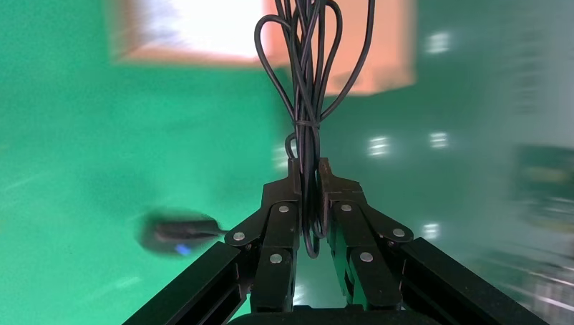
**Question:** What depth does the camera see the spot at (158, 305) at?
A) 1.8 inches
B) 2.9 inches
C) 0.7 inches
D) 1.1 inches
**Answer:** B

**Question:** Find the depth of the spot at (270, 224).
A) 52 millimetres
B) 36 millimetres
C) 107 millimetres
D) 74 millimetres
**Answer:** C

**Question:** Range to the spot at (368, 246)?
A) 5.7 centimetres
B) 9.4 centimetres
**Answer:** B

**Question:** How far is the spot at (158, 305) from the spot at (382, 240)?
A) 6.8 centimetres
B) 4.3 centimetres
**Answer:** A

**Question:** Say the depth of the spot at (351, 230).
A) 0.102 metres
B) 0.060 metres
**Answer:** A

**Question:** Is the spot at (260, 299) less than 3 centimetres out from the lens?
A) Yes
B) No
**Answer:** B

